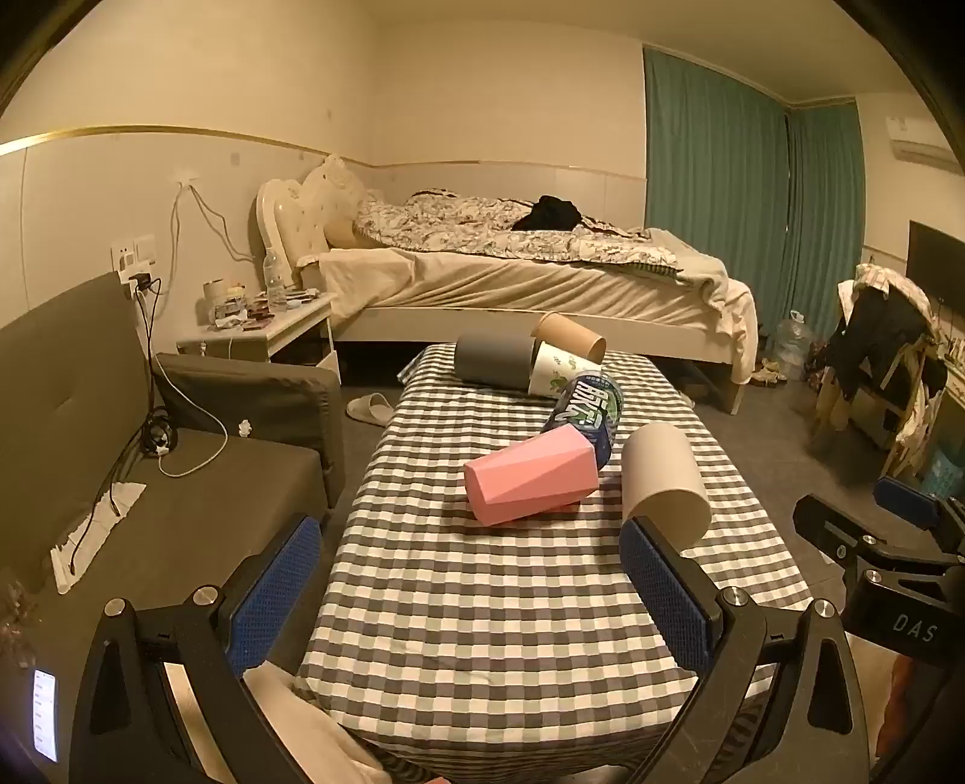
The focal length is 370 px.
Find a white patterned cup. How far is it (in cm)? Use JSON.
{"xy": [557, 369], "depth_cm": 42.8}
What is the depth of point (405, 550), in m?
0.26
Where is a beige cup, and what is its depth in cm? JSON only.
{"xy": [663, 476], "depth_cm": 23.5}
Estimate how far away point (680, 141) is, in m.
1.97
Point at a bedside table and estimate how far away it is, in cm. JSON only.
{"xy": [262, 335], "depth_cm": 85.9}
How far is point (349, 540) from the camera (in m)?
0.26
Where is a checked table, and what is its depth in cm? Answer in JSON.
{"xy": [513, 603], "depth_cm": 22.2}
